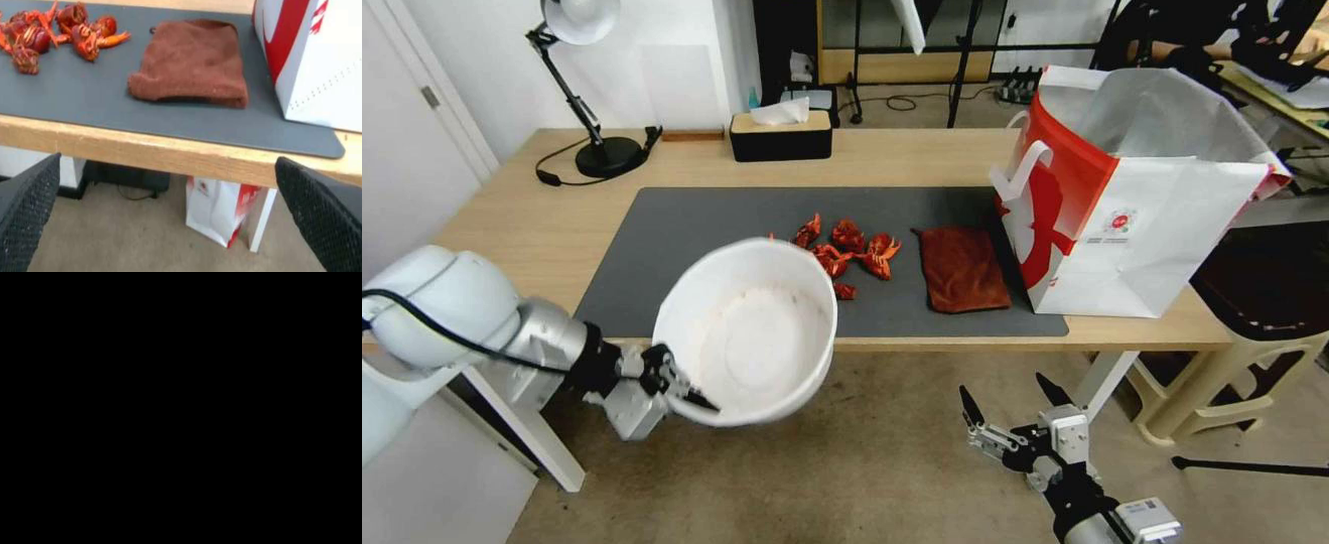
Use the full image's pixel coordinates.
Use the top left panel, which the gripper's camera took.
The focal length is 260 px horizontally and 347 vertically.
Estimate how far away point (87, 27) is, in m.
0.392
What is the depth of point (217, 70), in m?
0.299
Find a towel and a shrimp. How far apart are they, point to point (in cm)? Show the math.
Towel: at (192, 64), depth ≈ 30.6 cm
Shrimp: at (38, 33), depth ≈ 37.4 cm
Offset in the image plane ≈ 21.8 cm
Depth offset = 37.4 - 30.6 = 6.8 cm
Straight-line distance = √(offset in the image plane² + depth offset²) = √(21.8² + 6.8²) = 22.8 cm
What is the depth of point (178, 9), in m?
0.583
